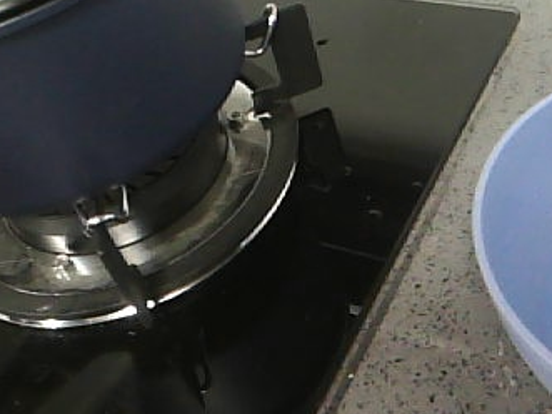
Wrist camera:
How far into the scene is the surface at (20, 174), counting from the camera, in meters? 0.300
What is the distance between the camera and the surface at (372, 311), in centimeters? 32.6
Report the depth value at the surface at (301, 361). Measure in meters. 0.316
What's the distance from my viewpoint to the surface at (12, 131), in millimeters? 286
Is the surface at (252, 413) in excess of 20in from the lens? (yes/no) no
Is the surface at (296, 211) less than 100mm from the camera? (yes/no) no
